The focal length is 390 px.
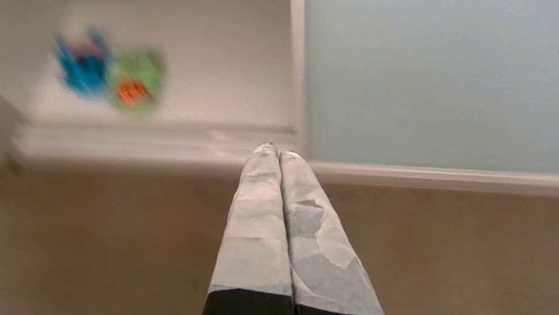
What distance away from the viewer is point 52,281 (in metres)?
0.906

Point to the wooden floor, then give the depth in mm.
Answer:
[92, 267], 918 mm

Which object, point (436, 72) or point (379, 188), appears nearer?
point (436, 72)

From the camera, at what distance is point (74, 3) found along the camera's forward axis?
1174 millimetres

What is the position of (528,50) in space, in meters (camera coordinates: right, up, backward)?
(0.333, 0.142, -0.566)

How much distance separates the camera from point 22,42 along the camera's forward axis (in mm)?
980

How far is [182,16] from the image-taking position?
112.6 cm

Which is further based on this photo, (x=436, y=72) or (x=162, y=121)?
(x=162, y=121)

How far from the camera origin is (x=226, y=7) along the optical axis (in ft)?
3.710

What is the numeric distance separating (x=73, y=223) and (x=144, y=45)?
1.727ft

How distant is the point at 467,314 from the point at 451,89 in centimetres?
51.6

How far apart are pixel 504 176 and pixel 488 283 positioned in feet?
0.776

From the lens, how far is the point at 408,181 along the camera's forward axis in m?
0.952

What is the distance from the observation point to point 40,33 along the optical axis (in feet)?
3.449

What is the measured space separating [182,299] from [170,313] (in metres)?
0.042

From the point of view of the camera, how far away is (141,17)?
113.3 centimetres

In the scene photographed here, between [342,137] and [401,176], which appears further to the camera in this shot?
[401,176]

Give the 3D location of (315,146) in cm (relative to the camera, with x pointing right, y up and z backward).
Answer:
(7.4, 2.1, -84.7)
